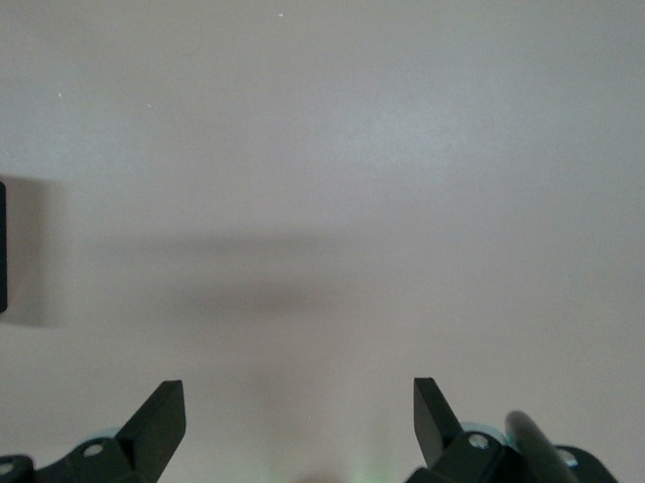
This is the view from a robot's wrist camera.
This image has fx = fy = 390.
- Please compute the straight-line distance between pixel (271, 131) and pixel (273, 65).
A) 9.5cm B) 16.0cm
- A
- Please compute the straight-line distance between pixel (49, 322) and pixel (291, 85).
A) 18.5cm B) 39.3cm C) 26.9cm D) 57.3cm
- D
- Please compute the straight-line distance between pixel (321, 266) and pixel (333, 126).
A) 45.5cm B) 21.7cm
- B
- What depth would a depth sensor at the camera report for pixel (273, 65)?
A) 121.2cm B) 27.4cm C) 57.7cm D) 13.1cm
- C
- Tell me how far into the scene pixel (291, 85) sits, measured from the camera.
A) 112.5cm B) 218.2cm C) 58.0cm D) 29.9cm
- C
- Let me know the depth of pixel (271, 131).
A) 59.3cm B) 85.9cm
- A
